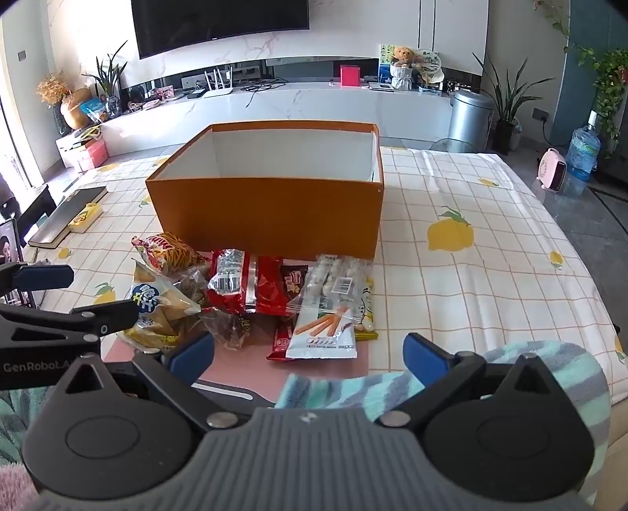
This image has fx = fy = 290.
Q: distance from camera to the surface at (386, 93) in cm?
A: It's roughly 145.9 centimeters from the lens.
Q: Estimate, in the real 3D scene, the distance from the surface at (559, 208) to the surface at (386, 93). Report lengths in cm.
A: Approximately 119.2 centimeters.
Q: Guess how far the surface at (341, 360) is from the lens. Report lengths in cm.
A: I'd say 28.3 centimeters.
